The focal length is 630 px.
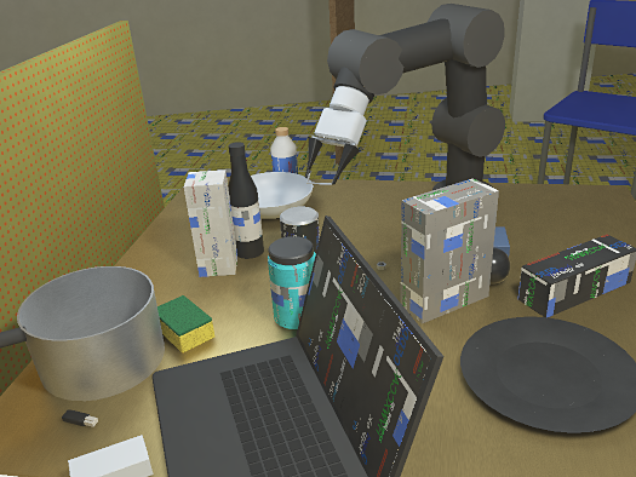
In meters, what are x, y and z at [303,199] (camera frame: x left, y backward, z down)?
(0.032, -1.387, -0.086)

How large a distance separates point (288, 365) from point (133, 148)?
839 millimetres

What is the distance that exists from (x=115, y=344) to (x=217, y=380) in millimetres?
156

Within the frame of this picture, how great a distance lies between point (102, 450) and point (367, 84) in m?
0.78

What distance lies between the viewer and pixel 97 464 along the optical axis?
783 mm

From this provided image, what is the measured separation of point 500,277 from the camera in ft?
3.65

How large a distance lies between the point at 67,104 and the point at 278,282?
61.5 centimetres

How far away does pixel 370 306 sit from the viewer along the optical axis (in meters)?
0.79

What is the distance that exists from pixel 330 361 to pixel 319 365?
1.60 inches

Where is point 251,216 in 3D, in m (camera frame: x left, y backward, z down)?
(0.130, -1.231, -0.044)

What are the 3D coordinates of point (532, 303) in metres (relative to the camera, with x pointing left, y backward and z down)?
(-0.363, -1.064, 0.110)

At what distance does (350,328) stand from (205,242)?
44.8 cm

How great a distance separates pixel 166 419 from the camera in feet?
2.85

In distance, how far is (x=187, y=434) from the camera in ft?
2.77

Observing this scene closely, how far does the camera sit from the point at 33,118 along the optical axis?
1170 mm

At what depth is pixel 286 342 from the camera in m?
1.01

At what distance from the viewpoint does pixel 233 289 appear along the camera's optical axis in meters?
1.17

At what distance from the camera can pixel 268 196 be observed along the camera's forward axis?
4.955ft
